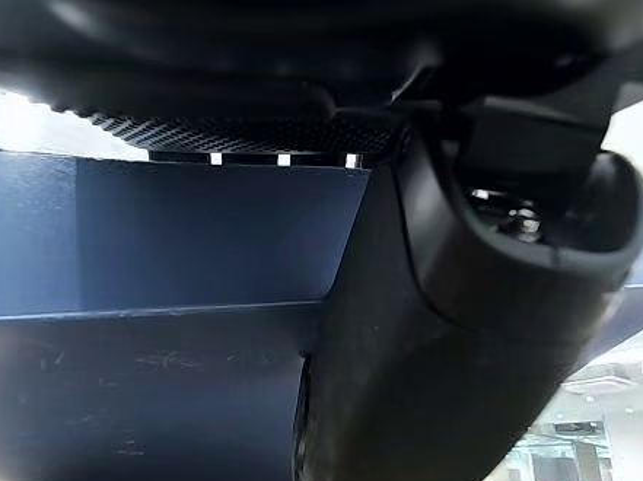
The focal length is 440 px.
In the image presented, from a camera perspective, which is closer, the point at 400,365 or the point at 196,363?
the point at 400,365

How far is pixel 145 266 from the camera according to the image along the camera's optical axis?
94 mm

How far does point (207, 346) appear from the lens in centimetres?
10.0

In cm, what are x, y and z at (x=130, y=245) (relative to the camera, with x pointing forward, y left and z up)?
(9.6, 4.3, -0.1)

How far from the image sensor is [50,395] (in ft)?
0.371

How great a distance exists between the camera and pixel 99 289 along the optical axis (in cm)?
9.0

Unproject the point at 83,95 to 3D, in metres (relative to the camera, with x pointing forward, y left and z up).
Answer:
(0.059, 0.033, 0.020)

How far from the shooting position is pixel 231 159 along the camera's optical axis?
107 millimetres

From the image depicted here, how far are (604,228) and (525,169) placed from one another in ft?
0.044

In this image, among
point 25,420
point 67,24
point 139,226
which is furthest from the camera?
point 25,420

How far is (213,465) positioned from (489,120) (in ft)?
0.510

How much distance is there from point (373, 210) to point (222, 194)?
0.156 feet

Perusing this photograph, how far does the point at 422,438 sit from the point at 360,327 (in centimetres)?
2.2

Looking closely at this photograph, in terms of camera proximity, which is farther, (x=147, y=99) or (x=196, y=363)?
(x=196, y=363)

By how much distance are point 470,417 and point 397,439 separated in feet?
0.043

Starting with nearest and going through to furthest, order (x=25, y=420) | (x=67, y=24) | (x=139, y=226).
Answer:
(x=67, y=24) → (x=139, y=226) → (x=25, y=420)

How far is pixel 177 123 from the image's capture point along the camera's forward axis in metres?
0.065

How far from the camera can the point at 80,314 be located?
87 mm

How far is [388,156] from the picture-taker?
0.066m

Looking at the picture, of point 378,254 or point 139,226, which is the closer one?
point 378,254

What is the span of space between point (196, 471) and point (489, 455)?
0.126 meters

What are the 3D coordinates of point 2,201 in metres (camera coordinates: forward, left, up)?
(0.099, 0.074, 0.009)

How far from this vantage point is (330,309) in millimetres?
83
